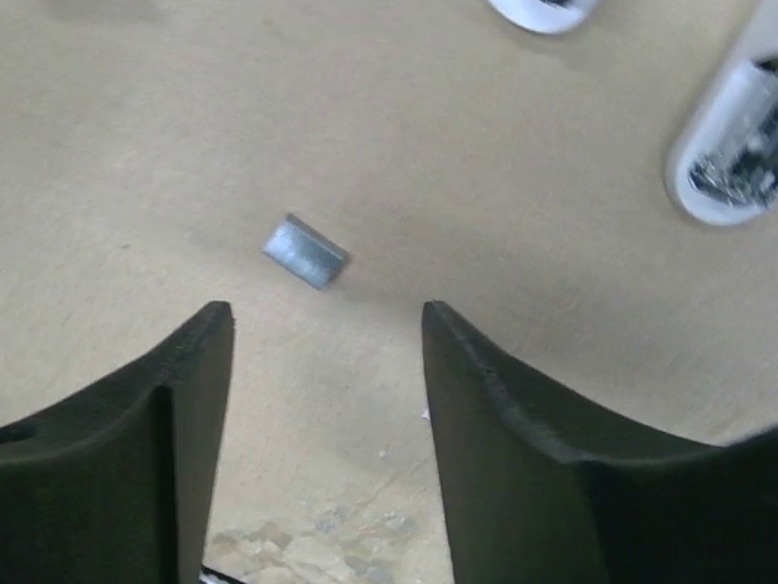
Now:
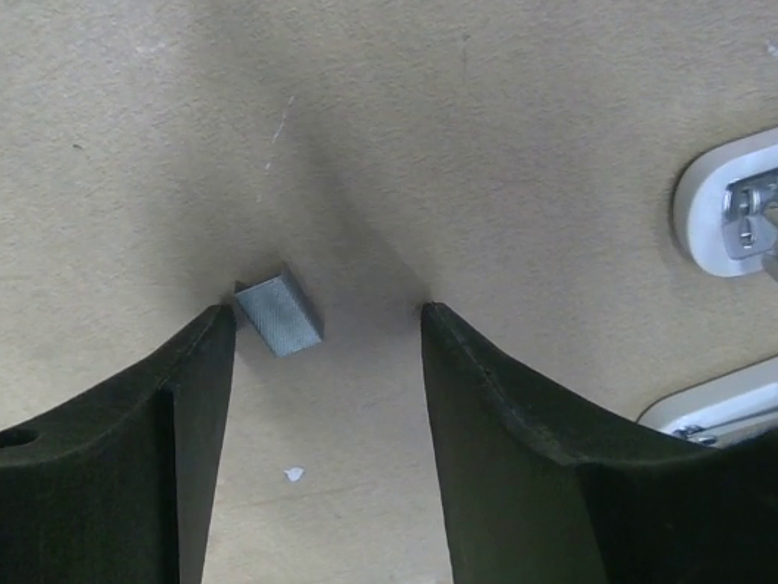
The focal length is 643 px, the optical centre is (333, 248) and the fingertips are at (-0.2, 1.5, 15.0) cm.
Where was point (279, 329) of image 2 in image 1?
[298, 258]
